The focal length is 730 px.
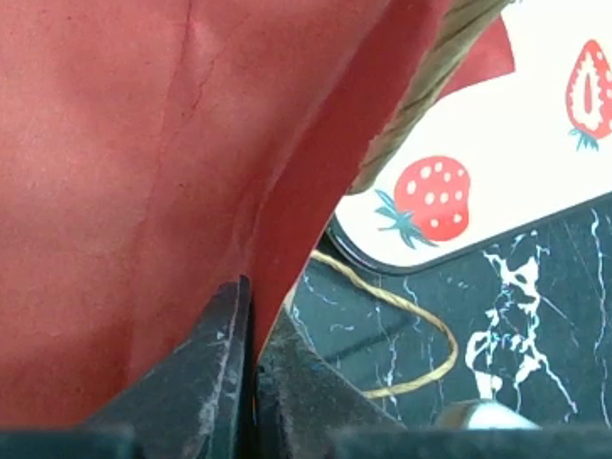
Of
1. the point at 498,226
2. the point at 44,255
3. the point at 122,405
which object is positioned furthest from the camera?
the point at 498,226

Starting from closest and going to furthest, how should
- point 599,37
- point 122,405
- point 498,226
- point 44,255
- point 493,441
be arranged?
point 493,441, point 122,405, point 44,255, point 498,226, point 599,37

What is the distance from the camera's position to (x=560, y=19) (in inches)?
17.04

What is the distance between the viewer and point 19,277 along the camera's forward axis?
0.607 feet

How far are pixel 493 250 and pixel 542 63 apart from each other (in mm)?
113

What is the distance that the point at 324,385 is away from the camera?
0.094 metres

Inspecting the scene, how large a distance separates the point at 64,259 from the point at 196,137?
4.7 cm

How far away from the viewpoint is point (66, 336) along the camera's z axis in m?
0.187

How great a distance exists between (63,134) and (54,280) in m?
0.039

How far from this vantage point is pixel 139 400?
0.089m

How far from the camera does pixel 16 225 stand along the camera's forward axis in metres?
0.185

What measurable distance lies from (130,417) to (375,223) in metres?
0.291

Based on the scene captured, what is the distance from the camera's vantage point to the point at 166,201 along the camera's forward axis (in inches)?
7.64

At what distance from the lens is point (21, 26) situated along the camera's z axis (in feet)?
0.620

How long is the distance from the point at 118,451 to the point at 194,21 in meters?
0.172

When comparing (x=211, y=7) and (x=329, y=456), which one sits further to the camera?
(x=211, y=7)

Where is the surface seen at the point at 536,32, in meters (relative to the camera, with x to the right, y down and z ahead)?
(0.132, -0.113, 0.424)

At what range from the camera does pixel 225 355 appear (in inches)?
4.14

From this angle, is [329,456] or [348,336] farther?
[348,336]

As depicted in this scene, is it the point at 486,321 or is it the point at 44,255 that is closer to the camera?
the point at 44,255

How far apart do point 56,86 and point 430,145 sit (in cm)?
23.6

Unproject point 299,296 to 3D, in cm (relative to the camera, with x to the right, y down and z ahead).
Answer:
(-0.4, 3.2, 35.2)

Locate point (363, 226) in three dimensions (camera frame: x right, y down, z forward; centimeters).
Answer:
(2.8, -0.2, 36.5)
